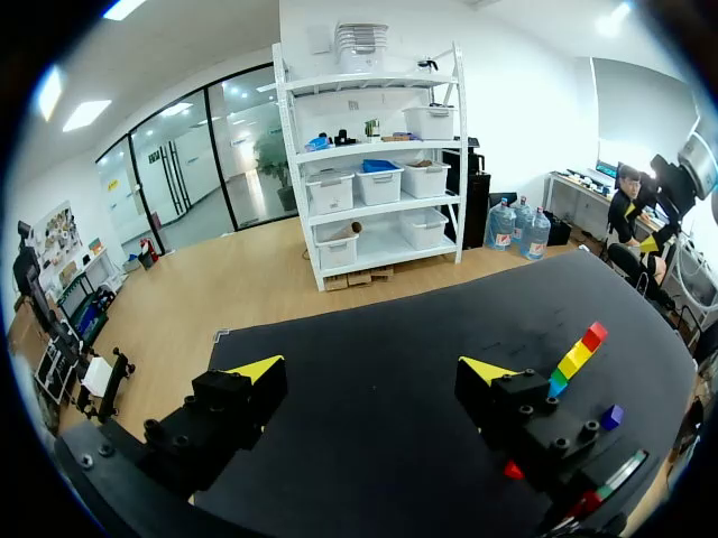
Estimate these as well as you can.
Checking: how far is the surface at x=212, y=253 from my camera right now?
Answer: 2359 millimetres
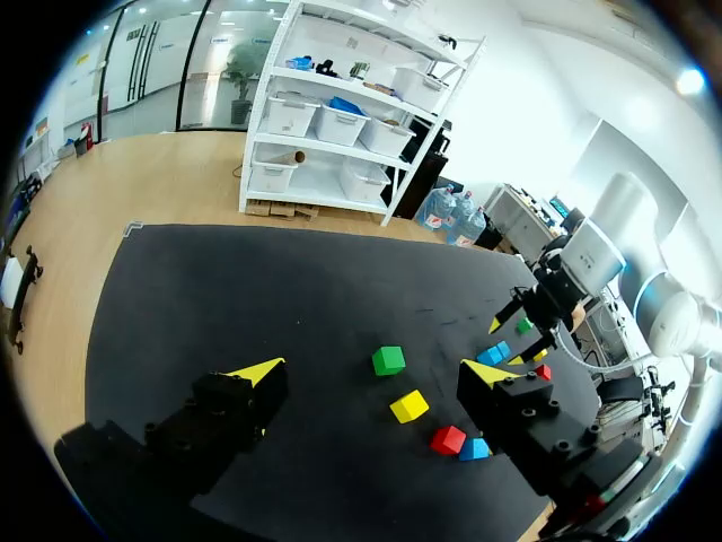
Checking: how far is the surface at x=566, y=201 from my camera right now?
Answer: 2366 millimetres
